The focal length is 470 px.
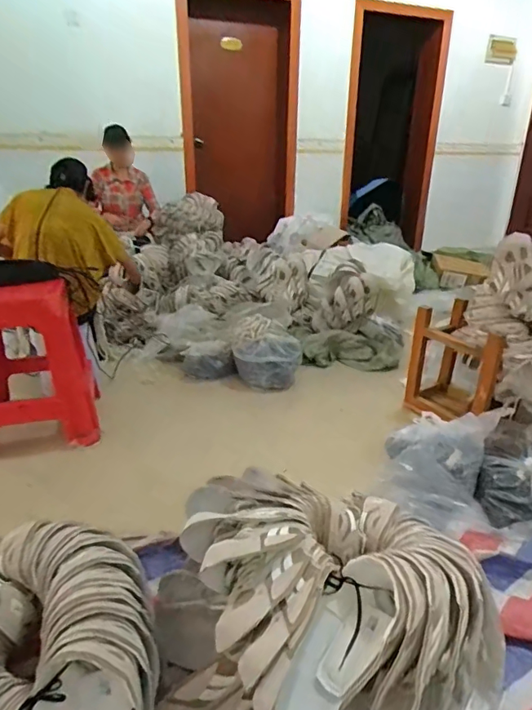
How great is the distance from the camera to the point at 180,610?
847 mm

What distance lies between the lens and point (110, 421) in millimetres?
1658

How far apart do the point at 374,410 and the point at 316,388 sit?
0.737ft

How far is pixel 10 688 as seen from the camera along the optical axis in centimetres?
68.8

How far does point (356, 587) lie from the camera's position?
74.5 cm

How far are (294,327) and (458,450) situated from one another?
113.7 centimetres

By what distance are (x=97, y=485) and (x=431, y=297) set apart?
1715 mm

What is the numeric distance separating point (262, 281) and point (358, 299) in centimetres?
64.0

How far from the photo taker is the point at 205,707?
0.693 metres

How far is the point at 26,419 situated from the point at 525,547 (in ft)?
4.689

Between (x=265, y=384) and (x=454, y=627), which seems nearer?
(x=454, y=627)

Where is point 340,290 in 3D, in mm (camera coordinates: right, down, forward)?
(321, -276, 2032)

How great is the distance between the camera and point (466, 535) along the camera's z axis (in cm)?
111.1

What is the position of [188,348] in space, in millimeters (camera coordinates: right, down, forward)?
(-308, -24, 1884)

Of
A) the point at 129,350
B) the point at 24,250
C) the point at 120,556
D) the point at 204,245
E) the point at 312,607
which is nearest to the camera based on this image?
the point at 312,607

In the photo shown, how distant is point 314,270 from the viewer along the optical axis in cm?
231.5

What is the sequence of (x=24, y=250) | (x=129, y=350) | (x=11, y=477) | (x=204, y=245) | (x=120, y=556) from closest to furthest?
1. (x=120, y=556)
2. (x=11, y=477)
3. (x=24, y=250)
4. (x=129, y=350)
5. (x=204, y=245)

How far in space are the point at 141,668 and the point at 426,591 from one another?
17.26 inches

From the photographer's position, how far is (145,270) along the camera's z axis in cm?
249.2

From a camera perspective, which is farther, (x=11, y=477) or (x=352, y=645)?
(x=11, y=477)

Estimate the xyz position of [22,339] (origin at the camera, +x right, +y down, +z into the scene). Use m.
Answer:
(-0.948, -0.062, 1.837)

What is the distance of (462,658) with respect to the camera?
26.51 inches

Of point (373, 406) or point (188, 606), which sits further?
point (373, 406)
